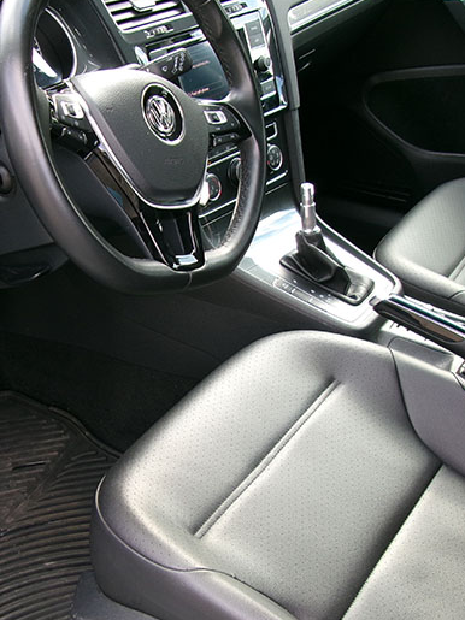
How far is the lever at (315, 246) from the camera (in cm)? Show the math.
Opposite edges: (300, 187), (367, 297)
Physical size ≈ 18.3 cm
Size in pixels = √((367 − 300)² + (297 − 187)²) = 129 px
Focal length ≈ 940 px
Depth = focal length × physical size / size in pixels = 940 × 18.3 / 129 = 133.3 cm
